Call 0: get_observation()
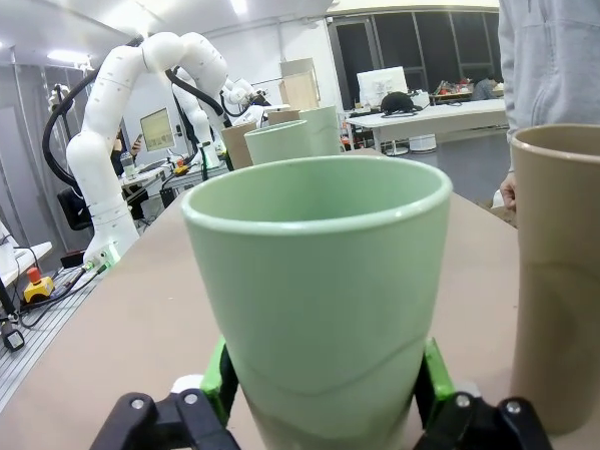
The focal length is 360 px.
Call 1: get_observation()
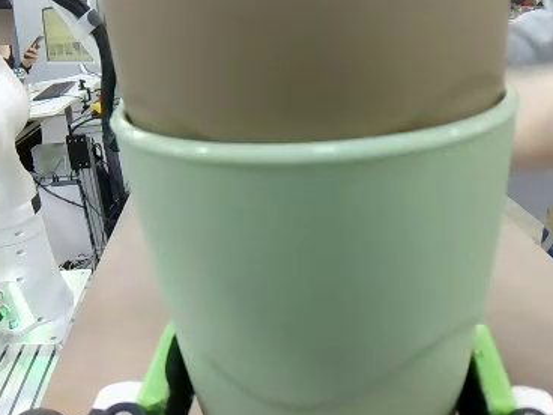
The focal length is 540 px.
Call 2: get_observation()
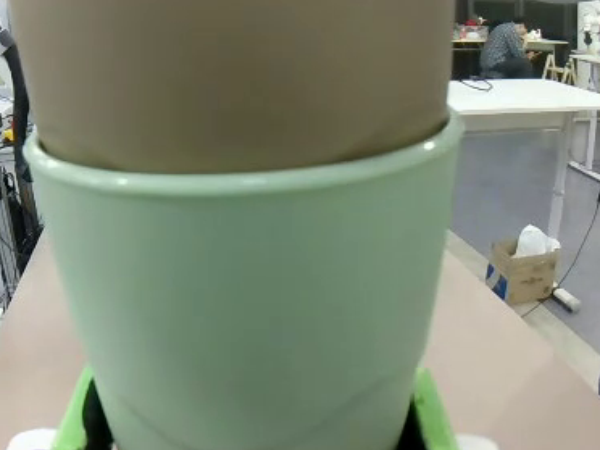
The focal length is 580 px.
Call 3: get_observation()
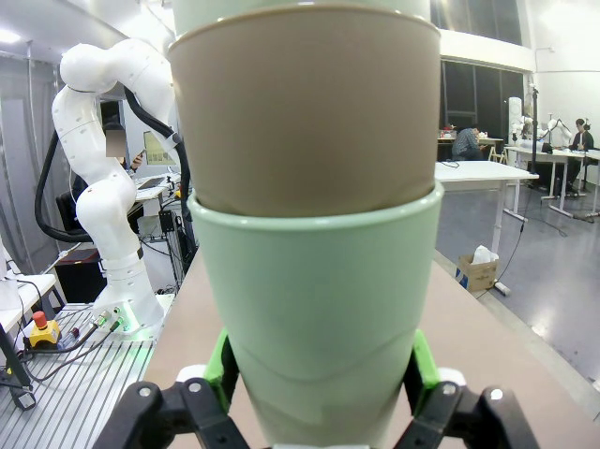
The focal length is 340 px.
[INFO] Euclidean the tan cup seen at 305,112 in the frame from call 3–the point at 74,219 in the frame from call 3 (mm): 3224
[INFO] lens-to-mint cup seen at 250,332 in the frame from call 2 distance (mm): 77
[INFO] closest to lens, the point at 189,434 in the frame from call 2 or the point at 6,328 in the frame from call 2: point at 189,434 in the frame from call 2
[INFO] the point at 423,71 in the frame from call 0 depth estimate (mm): 6036
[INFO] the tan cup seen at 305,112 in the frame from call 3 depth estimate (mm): 61
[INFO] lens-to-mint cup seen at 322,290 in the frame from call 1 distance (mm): 80
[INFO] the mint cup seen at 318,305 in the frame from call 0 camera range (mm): 73
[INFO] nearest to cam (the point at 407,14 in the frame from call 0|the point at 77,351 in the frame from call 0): point at 77,351 in the frame from call 0
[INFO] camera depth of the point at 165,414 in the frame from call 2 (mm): 88
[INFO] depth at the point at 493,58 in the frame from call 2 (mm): 5792
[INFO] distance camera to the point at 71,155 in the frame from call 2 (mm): 73
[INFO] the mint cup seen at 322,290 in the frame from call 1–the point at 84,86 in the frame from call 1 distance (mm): 2978
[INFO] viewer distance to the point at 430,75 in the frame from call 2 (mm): 75
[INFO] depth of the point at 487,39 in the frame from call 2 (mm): 6267
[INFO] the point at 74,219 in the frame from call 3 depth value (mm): 2557
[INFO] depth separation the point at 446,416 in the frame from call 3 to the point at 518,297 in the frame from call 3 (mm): 1999
